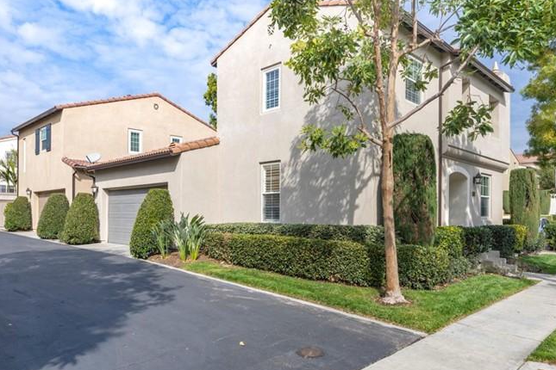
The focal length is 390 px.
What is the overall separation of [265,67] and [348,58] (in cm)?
479

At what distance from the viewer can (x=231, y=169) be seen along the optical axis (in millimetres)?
13251

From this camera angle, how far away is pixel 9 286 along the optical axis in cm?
810

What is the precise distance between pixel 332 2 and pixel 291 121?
10.7 ft

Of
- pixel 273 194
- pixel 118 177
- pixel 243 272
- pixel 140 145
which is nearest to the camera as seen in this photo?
pixel 243 272

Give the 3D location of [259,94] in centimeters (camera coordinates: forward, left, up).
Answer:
(1252, 61, 284)

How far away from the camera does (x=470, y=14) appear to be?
6171 mm

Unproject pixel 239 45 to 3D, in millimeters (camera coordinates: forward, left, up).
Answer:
(13488, 1321, 4701)

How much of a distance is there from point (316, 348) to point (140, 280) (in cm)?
553

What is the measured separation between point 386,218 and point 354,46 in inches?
137

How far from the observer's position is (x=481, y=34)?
6.10 metres

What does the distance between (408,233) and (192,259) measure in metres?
6.42

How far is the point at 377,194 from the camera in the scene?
9560mm

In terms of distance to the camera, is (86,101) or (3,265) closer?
(3,265)

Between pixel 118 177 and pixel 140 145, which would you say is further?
pixel 140 145

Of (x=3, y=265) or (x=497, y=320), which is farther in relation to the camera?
(x=3, y=265)

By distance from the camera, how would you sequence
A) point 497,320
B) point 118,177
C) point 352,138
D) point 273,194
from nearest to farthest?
point 497,320 → point 352,138 → point 273,194 → point 118,177

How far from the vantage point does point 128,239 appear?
54.7ft

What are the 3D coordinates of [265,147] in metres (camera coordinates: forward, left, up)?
(12.14, 0.38, 1.13)

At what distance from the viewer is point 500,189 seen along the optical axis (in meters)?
15.3

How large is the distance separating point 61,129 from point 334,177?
15764 mm

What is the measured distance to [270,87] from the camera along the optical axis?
40.6 feet

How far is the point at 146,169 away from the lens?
51.3ft
